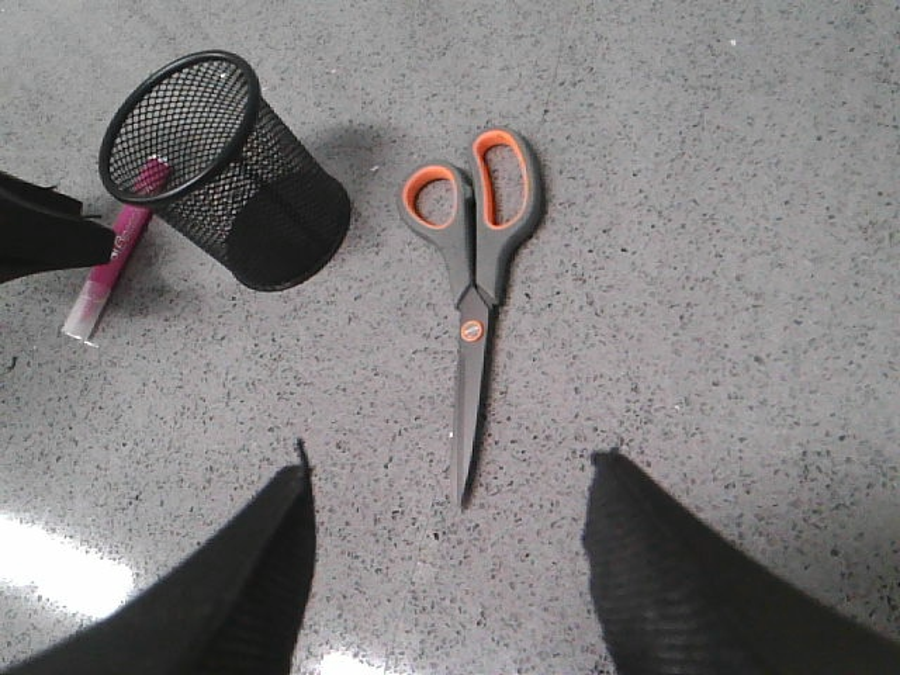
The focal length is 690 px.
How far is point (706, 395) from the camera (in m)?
0.281
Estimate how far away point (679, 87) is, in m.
0.354
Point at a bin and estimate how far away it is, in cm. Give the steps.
Position in the image: (232, 168)
Edge pixels: (188, 237), (273, 112)
Size in pixels = √((273 - 188)² + (237 - 112)²) = 151 px
Real size ≈ 7.5 cm
Distance from the camera = focal length × real size / size in pixels = 690 × 7.5 / 151 = 34.3 cm
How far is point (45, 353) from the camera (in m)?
0.439
